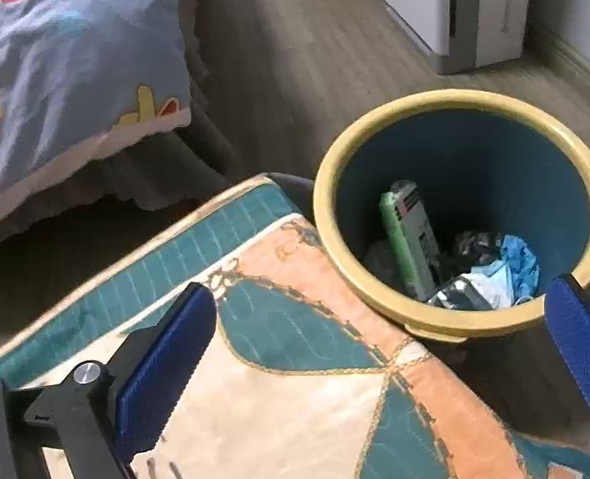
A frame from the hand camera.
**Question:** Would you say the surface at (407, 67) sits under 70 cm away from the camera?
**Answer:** No

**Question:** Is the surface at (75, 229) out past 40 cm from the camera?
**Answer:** Yes

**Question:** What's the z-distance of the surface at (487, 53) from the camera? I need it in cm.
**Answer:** That's 77.6 cm.

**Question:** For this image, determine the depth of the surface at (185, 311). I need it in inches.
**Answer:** Roughly 4.1 in from the viewpoint.

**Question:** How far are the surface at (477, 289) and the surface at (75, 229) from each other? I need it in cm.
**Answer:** They're about 75.9 cm apart.

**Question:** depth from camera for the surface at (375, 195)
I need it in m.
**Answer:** Its depth is about 0.427 m.

